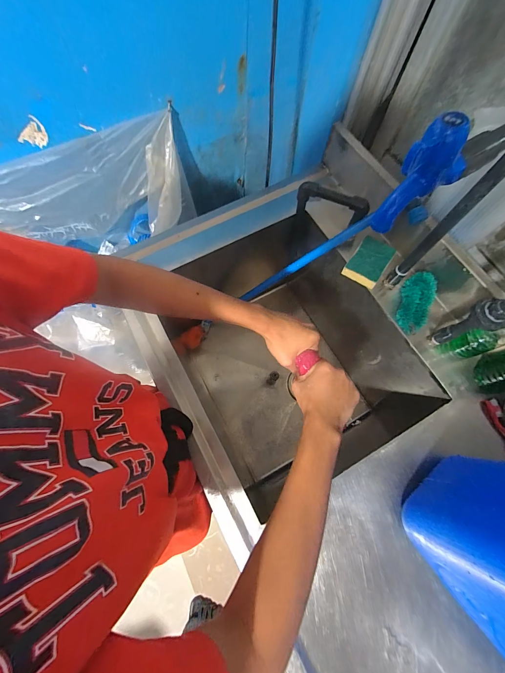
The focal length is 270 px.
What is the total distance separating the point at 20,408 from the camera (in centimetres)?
21.6

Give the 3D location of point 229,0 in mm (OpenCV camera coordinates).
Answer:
(-37, -554, 452)

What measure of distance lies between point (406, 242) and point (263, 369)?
0.51 metres

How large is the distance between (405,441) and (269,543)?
337 millimetres

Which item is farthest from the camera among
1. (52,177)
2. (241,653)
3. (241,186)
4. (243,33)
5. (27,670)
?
(241,186)

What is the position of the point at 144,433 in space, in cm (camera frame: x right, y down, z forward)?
(-13.4, 12.1, 34.2)

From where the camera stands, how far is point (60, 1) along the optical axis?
396 millimetres

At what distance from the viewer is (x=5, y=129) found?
0.50 meters

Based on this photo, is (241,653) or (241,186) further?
(241,186)

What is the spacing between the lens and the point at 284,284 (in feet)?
3.14

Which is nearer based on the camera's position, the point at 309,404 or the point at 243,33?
the point at 309,404

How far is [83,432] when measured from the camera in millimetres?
276

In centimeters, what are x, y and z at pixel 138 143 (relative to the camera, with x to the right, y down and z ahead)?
(-23.9, -40.6, 57.7)

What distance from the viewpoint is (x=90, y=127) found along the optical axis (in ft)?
1.75

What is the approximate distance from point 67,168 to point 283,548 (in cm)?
74.9

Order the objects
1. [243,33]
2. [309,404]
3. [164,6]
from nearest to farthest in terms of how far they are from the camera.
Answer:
[309,404] → [164,6] → [243,33]

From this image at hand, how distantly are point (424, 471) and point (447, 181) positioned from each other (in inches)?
18.07

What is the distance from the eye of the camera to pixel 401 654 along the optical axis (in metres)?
0.41

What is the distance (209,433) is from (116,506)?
26.1 centimetres

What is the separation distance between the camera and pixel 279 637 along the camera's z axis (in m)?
0.24

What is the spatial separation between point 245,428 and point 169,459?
462 mm

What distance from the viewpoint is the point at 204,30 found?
1.598 feet
